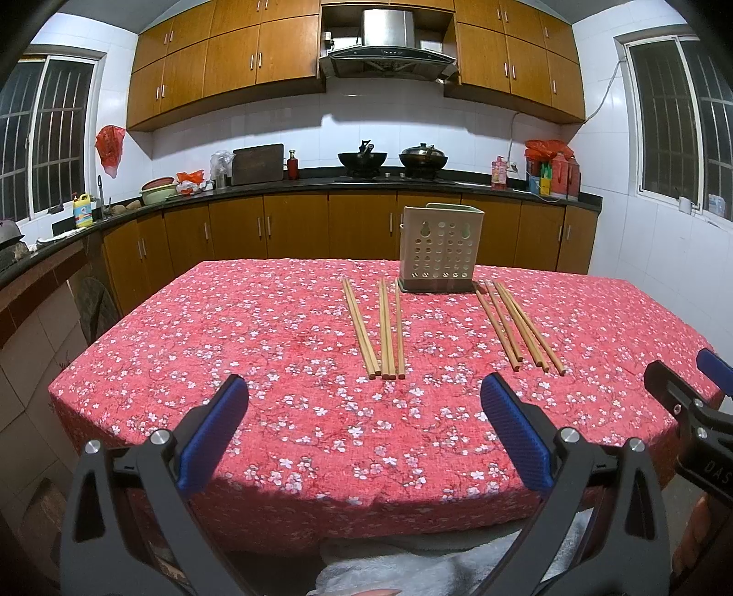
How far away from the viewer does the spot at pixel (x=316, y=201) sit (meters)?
I'd say 1.466 meters.
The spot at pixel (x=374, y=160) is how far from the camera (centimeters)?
Around 155.3 centimeters.
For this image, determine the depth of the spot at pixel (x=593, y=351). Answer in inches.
Maybe 11.5 inches.
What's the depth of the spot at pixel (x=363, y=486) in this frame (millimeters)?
167 millimeters or so.
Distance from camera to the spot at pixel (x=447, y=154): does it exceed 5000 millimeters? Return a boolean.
false
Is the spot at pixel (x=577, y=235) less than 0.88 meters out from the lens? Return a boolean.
false
